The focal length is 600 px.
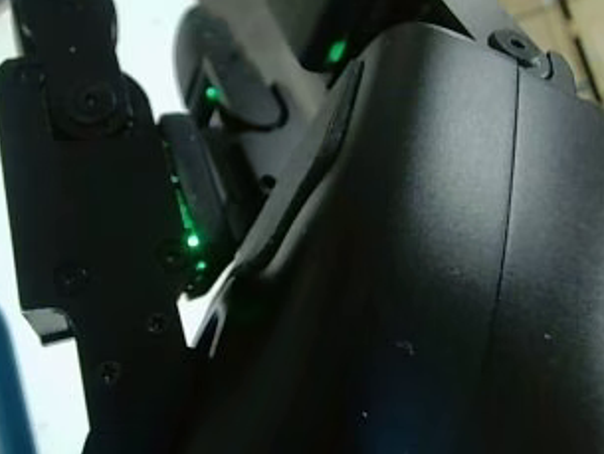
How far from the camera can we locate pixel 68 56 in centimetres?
8.1

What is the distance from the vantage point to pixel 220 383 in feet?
0.214

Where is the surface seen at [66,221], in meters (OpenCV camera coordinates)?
(-0.030, -0.001, 0.073)

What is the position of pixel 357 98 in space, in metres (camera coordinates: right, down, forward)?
(0.007, -0.016, 0.073)

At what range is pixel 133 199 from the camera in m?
0.076

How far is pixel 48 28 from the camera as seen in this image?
0.267 ft

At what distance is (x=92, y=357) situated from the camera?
2.68 inches

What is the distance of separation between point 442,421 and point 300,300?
0.016 meters

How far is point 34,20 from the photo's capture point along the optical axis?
0.266 ft

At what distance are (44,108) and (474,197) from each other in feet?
0.183

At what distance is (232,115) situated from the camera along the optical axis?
10.8 cm

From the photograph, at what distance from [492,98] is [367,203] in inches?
0.94

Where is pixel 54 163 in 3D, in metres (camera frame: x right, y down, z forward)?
(-0.032, -0.008, 0.075)

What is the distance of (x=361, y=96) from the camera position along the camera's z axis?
7.2cm

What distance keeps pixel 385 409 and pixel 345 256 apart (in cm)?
1.4

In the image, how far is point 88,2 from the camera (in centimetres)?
8.6

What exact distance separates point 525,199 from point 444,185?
0.40 inches
